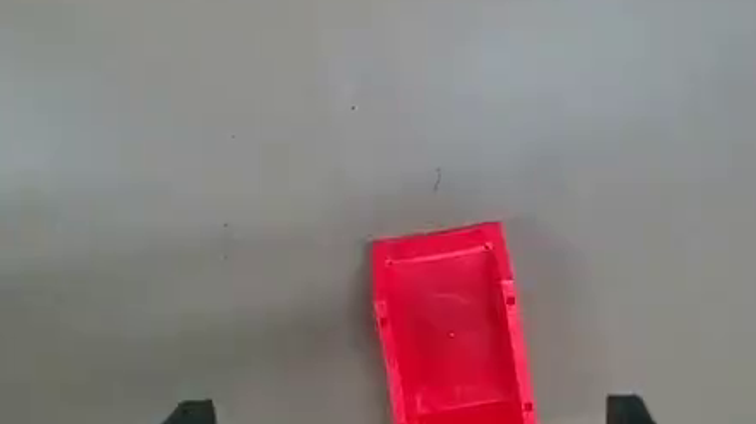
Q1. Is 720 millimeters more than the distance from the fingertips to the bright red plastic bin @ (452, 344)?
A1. yes

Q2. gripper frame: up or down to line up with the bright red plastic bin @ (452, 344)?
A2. down

